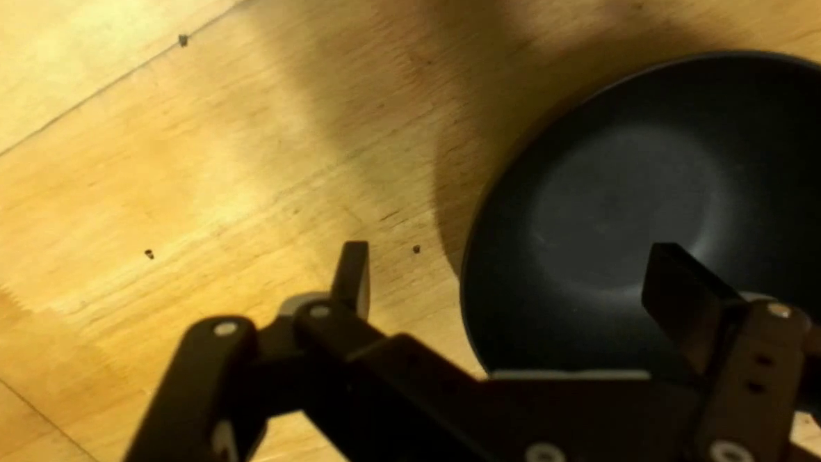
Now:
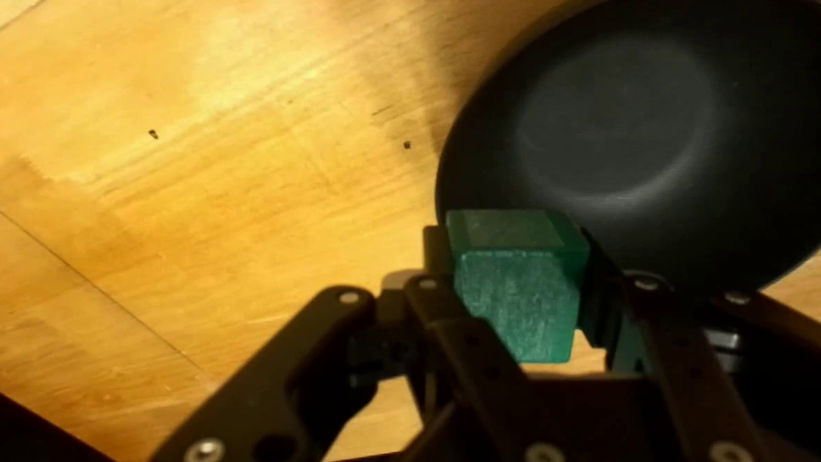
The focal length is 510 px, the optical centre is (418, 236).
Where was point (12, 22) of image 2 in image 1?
[14, 148]
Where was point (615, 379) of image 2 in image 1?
on the gripper
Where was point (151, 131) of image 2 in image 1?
[147, 251]
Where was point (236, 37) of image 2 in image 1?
[243, 150]
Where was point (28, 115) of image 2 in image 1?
[16, 241]
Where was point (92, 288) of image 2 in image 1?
[61, 436]
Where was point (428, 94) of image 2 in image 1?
[437, 196]
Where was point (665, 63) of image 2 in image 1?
[669, 152]
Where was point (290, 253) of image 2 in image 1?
hidden
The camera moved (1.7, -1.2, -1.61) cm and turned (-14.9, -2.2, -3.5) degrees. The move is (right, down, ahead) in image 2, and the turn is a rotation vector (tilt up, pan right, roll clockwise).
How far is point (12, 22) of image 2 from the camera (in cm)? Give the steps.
Match in image 1: (14, 148)
Lens distortion: small
Without the rotation = (14, 148) rotated by (14.9, 2.2, 3.5) degrees = (21, -20)
Parallax in y = -20 - 22 = -42 px
Pixels from centre = -20 - 236 = -256 px
Depth = (focal length * move down - pixels from centre * move ahead) / parallax = (510 * (-1.2) - (-256) * (-1.61)) / (-42) = (-612 - 412.16) / (-42) = -1024.16 / (-42) = 24.4 cm
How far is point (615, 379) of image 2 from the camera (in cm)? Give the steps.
Match in image 1: it moves with the camera, so can't triangulate
Depth by eye ≈ 9.5 cm
